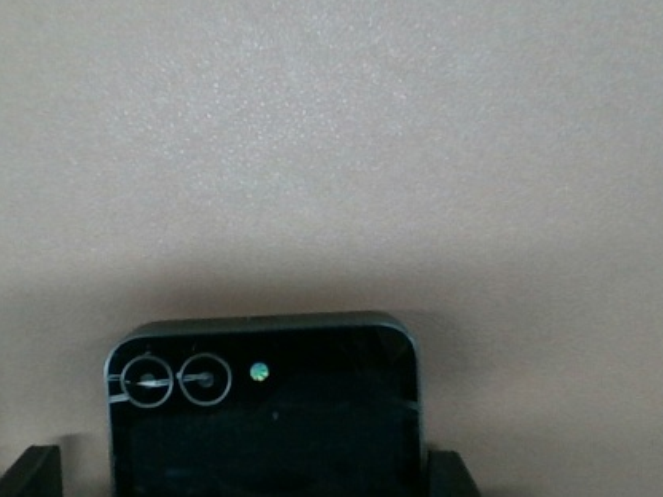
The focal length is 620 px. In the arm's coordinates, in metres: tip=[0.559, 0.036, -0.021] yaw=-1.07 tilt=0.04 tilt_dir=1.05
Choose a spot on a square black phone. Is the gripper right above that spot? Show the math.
Square black phone: at (263, 469)
Spot straight below the gripper: (245, 463)
Error right in the image ≈ 0.006 m
Error up in the image ≈ 0.011 m
Image right, in the arm's axes = (cos(yaw), sin(yaw)) = (cos(-1.07), sin(-1.07)) = (0.480, -0.877)
Image up, in the arm's axes = (-sin(yaw), cos(yaw)) = (0.877, 0.480)
Move = error right * image right + error up * image up = 0.006 * (0.480, -0.877) + 0.011 * (0.877, 0.480) = (0.013, 0.000) m
Goal = tip + move = (0.559, 0.036) + (0.013, 0.000) = (0.572, 0.036) m
Length of the move = sqrt(0.013^2 + 0.000^2) = 0.013 m
Lined up (within 0.02 m)? 0.013 < 0.02, so yes
